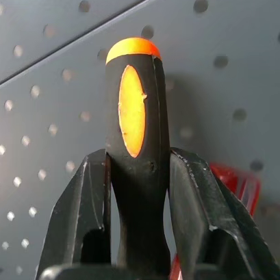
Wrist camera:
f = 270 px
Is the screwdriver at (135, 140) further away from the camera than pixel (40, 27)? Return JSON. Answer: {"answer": false}
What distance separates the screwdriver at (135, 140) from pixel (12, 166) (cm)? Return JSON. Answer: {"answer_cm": 12}
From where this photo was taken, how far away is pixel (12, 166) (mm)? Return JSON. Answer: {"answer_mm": 175}
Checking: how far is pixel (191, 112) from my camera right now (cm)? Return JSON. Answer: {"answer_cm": 13}
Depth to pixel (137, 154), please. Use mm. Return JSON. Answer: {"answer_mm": 88}
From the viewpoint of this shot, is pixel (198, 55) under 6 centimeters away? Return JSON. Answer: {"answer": false}
